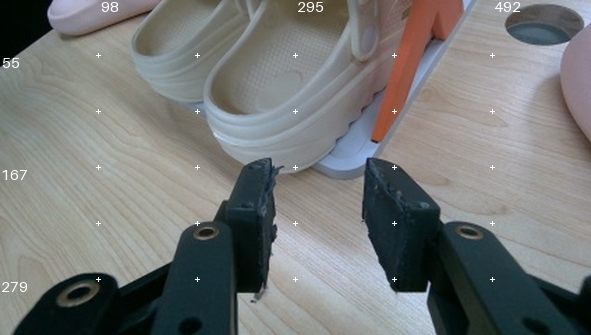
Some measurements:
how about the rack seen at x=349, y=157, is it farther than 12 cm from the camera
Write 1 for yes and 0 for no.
1

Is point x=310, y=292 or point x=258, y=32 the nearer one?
point x=310, y=292

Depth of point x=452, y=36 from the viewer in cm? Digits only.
24.7

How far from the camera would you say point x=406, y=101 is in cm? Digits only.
20.9

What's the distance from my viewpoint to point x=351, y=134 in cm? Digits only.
21.0

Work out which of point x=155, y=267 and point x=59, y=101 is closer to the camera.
point x=155, y=267

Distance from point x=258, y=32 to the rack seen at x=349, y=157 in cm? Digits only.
10.4

